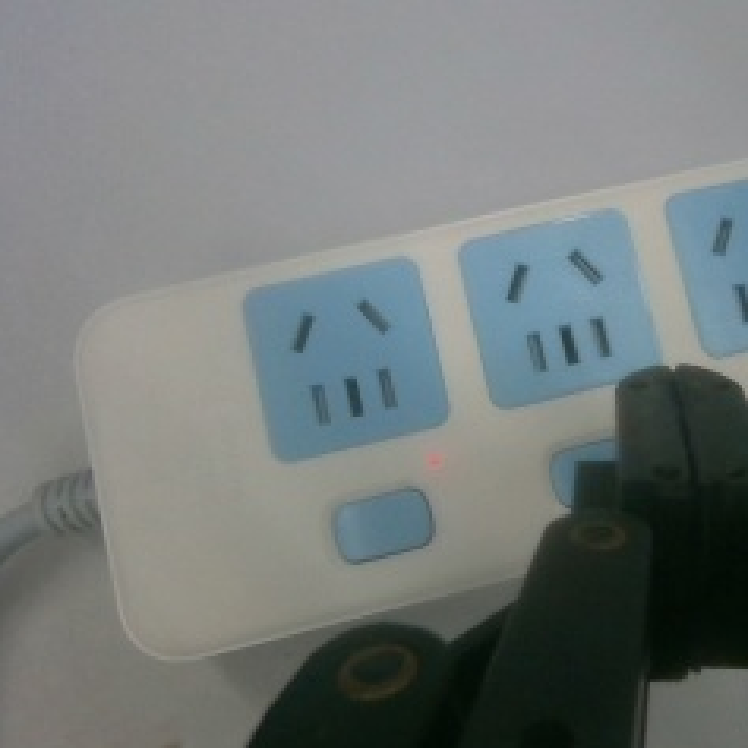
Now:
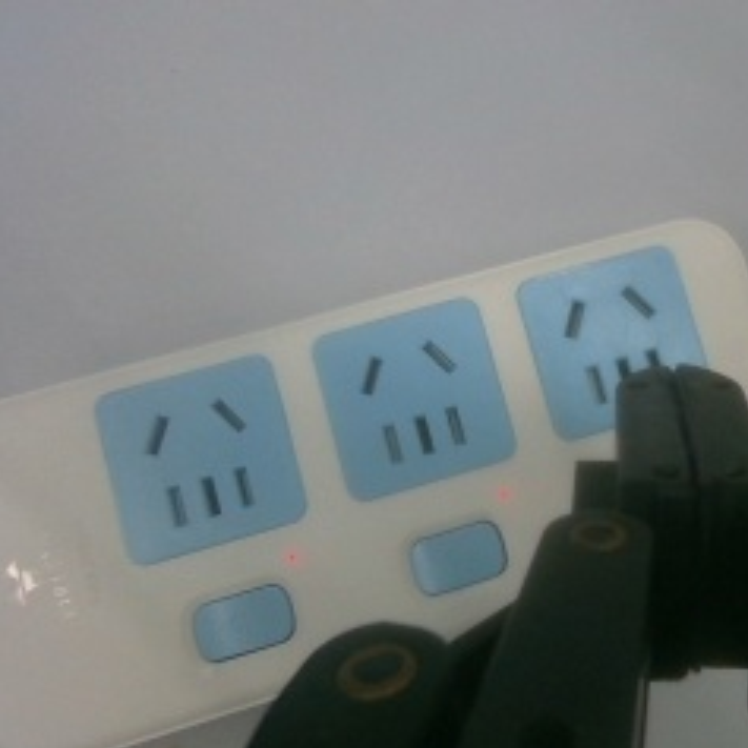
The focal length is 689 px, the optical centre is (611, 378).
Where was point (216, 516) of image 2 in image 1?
[358, 416]
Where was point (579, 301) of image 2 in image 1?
[727, 218]
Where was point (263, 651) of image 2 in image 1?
[402, 554]
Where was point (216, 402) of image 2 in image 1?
[361, 302]
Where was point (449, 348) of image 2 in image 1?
[596, 259]
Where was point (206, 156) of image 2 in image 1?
[337, 73]
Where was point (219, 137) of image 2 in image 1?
[350, 55]
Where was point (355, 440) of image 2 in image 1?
[499, 347]
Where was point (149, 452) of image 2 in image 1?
[295, 350]
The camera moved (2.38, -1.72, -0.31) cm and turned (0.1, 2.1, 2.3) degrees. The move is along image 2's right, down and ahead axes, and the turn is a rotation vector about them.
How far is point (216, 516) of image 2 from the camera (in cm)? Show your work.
Same point in image 1: (358, 416)
Lens distortion: small
Without the rotation = (358, 416) rotated by (-0.1, -2.1, -2.3) degrees = (331, 429)
Shift in x = 331 - 216 = 115 px
Pixels from centre = 331 - 611 = -280 px
Depth = (focal length * move right - pixels from centre * move ahead) / shift = (689 * 2.38 - (-280) * (-0.31)) / 115 = (1639.82 - 86.8) / 115 = 1553.02 / 115 = 13.5 cm
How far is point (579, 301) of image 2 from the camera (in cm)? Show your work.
Same point in image 1: (727, 218)
Lens distortion: small
Without the rotation = (727, 218) rotated by (-0.1, -2.1, -2.3) degrees = (695, 216)
Shift in x = 695 - 579 = 116 px
Pixels from centre = 695 - 611 = 84 px
Depth = (focal length * move right - pixels from centre * move ahead) / shift = (689 * 2.38 - 84 * (-0.31)) / 116 = (1639.82 - (-26.04)) / 116 = 1665.86 / 116 = 14.4 cm
